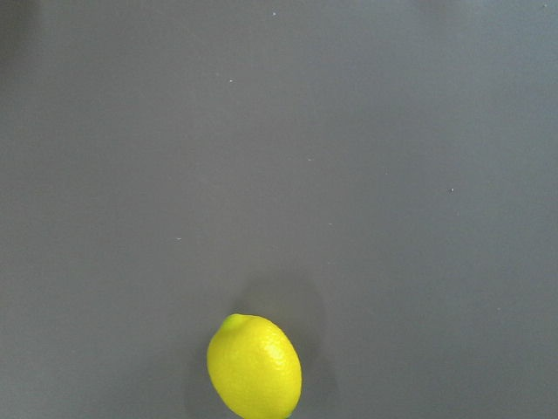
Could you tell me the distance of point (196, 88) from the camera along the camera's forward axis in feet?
1.07

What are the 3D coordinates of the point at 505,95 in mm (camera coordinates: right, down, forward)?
(205, -105, 367)

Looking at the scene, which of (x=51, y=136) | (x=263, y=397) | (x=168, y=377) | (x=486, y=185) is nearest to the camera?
(x=263, y=397)

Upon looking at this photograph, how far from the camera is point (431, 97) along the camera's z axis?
0.36 m

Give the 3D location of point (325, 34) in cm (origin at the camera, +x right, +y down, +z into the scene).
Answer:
(3.9, -14.8, 33.9)

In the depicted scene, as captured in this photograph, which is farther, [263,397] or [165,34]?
[165,34]

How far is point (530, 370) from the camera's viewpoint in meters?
0.39

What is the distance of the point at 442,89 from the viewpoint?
35.8 cm

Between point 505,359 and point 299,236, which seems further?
point 505,359

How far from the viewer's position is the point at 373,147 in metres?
0.35

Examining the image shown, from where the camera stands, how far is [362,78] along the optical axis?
1.137 feet

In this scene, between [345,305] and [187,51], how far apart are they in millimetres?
251

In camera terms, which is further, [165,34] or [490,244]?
[490,244]

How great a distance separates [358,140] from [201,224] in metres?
0.15

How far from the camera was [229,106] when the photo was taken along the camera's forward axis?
1.090 ft

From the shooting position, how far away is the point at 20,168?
0.31 m

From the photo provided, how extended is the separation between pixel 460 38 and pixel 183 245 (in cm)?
30.0

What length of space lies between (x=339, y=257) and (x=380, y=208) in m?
0.06

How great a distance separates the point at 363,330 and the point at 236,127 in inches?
8.24

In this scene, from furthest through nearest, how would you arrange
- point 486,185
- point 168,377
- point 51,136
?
point 486,185
point 168,377
point 51,136

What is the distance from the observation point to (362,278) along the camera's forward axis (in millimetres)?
359

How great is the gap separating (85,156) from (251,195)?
0.439 ft

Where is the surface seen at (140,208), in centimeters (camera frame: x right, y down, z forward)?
(-11.2, -0.3, 32.8)
